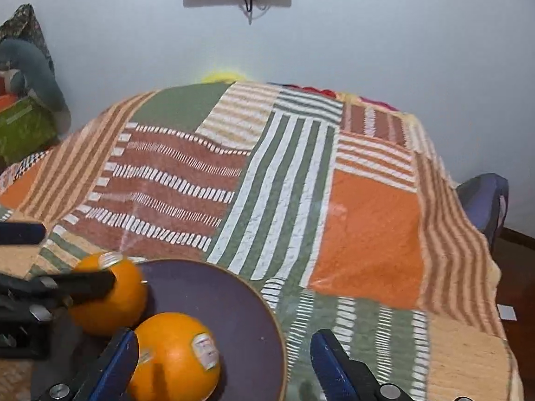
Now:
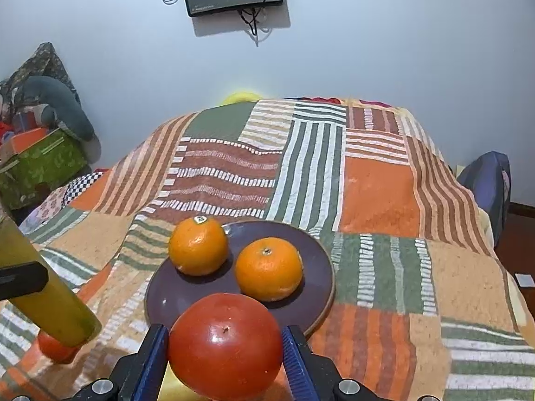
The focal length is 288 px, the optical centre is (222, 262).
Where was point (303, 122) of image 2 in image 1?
[286, 116]
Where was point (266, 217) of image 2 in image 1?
[211, 251]
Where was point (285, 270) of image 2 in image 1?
[204, 382]
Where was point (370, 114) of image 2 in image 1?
[372, 117]
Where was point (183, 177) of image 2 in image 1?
[118, 177]
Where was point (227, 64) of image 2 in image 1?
[214, 41]
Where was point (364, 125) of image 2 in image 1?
[362, 129]
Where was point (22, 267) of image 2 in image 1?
moved
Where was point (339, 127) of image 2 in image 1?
[331, 128]
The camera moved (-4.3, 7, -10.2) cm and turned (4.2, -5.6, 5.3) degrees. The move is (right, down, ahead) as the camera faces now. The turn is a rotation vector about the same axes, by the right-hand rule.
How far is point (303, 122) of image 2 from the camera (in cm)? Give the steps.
Match in image 1: (286, 116)
Lens distortion: too large to triangulate
Depth by eye ≈ 49.8 cm
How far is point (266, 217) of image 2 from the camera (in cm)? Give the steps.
Match in image 1: (211, 251)
Lens distortion: small
With the camera's turn undone = (211, 251) rotated by (-4.2, 5.6, -5.3) degrees = (239, 272)
Disparity in y = 272 - 217 = 55 px
Pixels from centre = 272 - 262 = 10 px
Depth = (focal length × move down - pixels from centre × move ahead) / disparity = (288 × 7 - 10 × (-10.2)) / 55 = (2016 - (-102)) / 55 = 2118 / 55 = 38.5 cm
